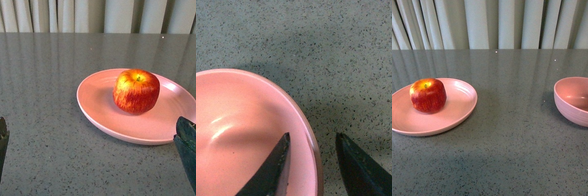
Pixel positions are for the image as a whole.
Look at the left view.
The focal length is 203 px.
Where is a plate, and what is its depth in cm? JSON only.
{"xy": [161, 125], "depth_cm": 30.6}
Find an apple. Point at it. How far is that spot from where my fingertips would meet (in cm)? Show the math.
Where the fingertips would meet: pixel (87, 120), depth: about 10.2 cm
Apple: pixel (136, 91), depth: about 29.4 cm
Ahead = object depth - fingertip depth = 29.4 - 10.2 = 19.2 cm
Right of the fingertips: about 8.7 cm
Down from the fingertips: about 0.0 cm
Straight-line distance = sqrt(ahead^2 + right^2 + down^2) = sqrt(19.2^2 + 8.7^2 + 0.0^2) = 21.1 cm
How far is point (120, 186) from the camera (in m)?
0.225
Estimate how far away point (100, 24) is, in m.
0.750
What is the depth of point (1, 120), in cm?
9.2
